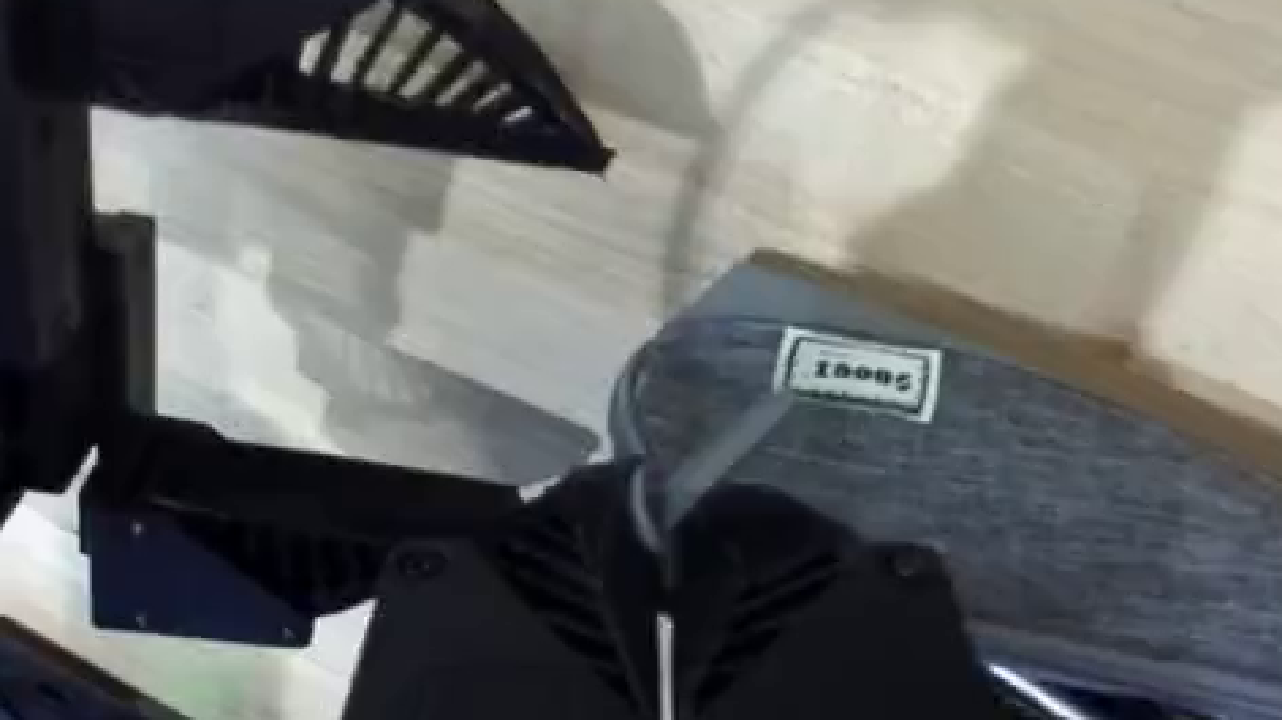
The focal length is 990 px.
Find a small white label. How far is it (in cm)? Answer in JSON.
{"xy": [837, 368], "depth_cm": 23.4}
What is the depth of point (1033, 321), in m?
0.263
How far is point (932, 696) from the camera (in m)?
0.119
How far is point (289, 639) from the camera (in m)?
0.251
